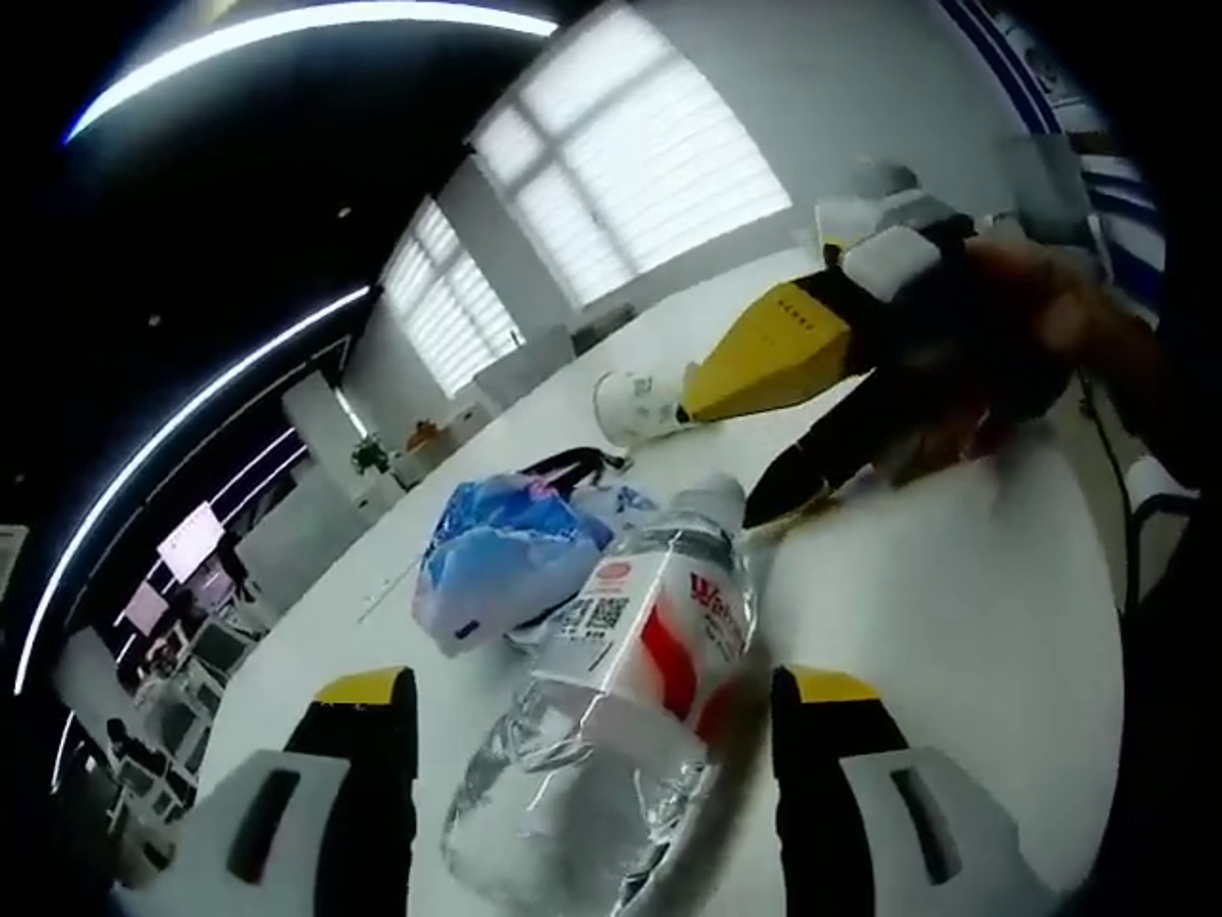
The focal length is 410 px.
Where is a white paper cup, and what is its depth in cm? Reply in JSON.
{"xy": [634, 402], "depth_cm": 32.5}
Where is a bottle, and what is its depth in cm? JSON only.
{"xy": [583, 784], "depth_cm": 7.4}
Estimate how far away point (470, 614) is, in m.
0.19
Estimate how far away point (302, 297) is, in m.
2.91
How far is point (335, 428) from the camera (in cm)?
468.8
